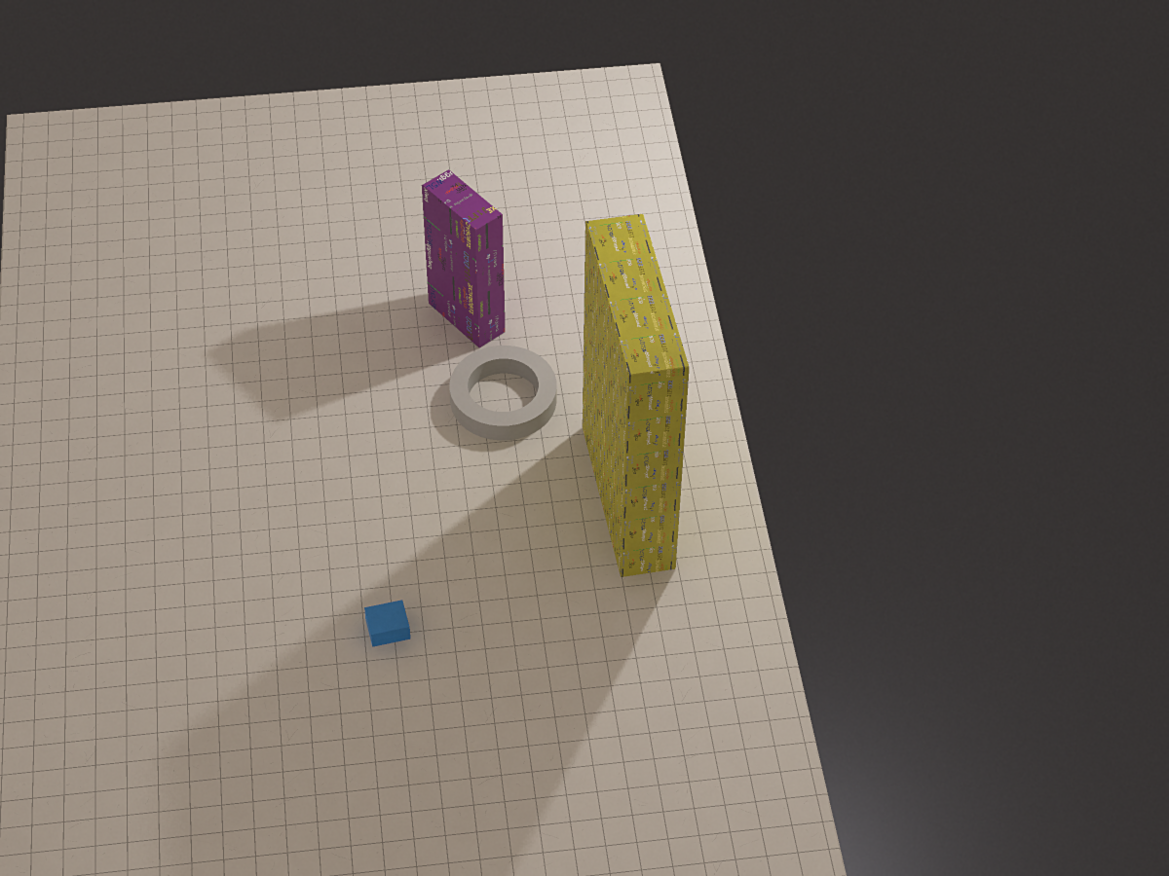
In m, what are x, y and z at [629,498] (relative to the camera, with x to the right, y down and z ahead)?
(0.044, 0.059, 2.265)

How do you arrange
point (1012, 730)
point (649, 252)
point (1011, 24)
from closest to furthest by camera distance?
point (649, 252) → point (1012, 730) → point (1011, 24)

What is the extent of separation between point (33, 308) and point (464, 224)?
1.700ft

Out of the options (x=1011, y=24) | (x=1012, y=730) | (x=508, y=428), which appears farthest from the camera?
(x=1011, y=24)

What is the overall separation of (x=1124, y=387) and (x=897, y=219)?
0.455 m

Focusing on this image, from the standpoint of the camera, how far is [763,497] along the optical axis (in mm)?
3240

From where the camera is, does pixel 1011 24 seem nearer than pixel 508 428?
No

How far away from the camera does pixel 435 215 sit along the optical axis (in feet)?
8.115

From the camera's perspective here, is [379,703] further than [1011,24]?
No

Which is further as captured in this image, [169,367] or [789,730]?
[169,367]

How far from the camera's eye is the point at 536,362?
251.6 centimetres

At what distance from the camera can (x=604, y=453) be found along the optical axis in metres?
2.349

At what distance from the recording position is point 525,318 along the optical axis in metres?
2.590

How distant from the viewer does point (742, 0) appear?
12.888 ft

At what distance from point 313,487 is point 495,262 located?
307 millimetres

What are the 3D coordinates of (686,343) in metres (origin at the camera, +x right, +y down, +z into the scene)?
(0.112, -0.105, 2.569)

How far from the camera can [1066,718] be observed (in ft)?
9.877

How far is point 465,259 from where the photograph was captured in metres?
2.473

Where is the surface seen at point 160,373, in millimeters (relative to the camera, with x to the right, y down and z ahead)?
(-461, -70, 2532)

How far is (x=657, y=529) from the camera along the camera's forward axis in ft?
7.580

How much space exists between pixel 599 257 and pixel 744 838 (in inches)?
22.18

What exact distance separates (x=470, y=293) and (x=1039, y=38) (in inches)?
67.05

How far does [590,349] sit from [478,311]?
0.218m
